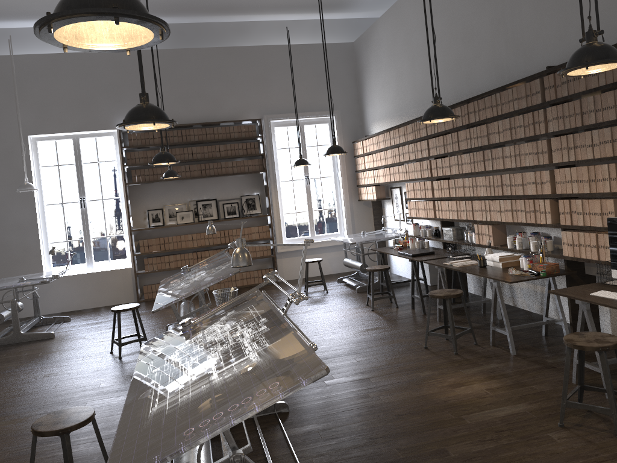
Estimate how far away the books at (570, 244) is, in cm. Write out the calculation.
Endpoints: (569, 230), (571, 257)
Physical size ≈ 23.4 cm
Size in the image = √((571 − 569)² + (257 − 230)²) = 27 px
Focal length ≈ 530 px
Distance = focal length × physical size ÷ size in the image = 530 × 23.4 ÷ 27 = 459.3 cm
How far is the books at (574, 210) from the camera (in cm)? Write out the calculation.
Endpoints: (573, 199), (573, 225)
Physical size ≈ 22.6 cm
Size in the image = 225 − 199 = 26 px
Distance = focal length × physical size ÷ size in the image = 530 × 22.6 ÷ 26 = 460.7 cm
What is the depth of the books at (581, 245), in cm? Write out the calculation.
Endpoints: (580, 231), (583, 258)
Physical size ≈ 22.9 cm
Size in the image = √((583 − 580)² + (258 − 231)²) = 27 px
Distance = focal length × physical size ÷ size in the image = 530 × 22.9 ÷ 27 = 449.5 cm
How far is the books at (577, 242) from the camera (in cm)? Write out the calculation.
Endpoints: (575, 231), (575, 257)
Physical size ≈ 22.8 cm
Size in the image = 257 − 231 = 26 px
Distance = focal length × physical size ÷ size in the image = 530 × 22.8 ÷ 26 = 464.8 cm
